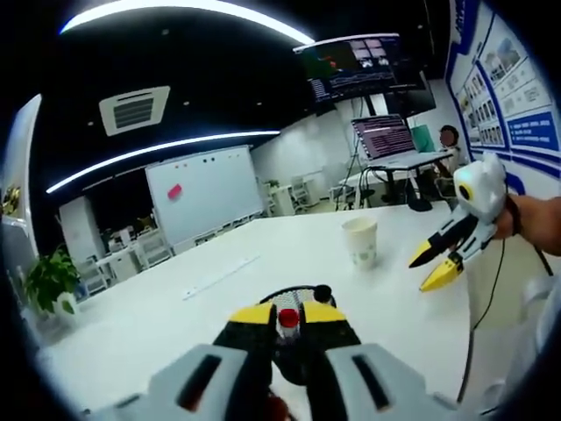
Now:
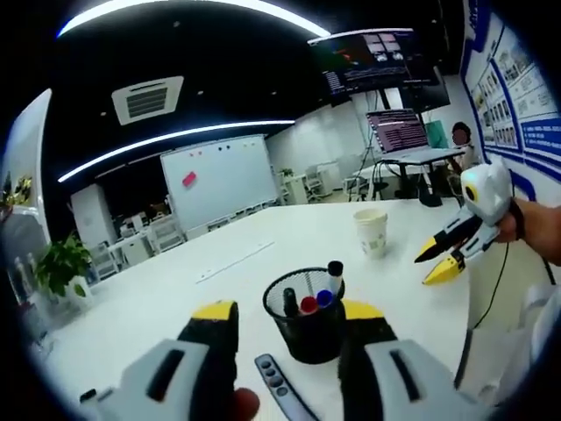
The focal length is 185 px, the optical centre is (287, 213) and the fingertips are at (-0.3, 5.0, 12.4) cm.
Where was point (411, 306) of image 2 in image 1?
[408, 316]
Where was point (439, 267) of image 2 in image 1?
[437, 271]
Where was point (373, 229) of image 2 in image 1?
[363, 239]
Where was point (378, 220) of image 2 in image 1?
[367, 230]
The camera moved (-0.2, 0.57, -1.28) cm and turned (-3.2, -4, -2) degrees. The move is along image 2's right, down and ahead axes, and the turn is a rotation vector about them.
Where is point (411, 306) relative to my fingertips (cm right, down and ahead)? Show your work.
Same point in image 1: (408, 316)
Lens distortion: too large to triangulate
Estimated depth ≈ 19.8 cm
Right of the camera ≈ 18.1 cm
Down from the camera ≈ 13.6 cm
Offset = (right, down, depth) − fingertips = (18.1, 13.6, 19.8) − (-0.3, 5.0, 12.4) = (18.4, 8.6, 7.4) cm
Between the fingers? no
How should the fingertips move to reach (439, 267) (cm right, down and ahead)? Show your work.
Same point in image 1: (437, 271)
Lens distortion: too large to triangulate
Estimated depth ≈ 17.4 cm
Right of the camera ≈ 20.2 cm
Down from the camera ≈ 7.1 cm
Offset = (right, down, depth) − fingertips = (20.2, 7.1, 17.4) − (-0.3, 5.0, 12.4) = (20.5, 2.1, 5.0) cm
Between the fingers? no
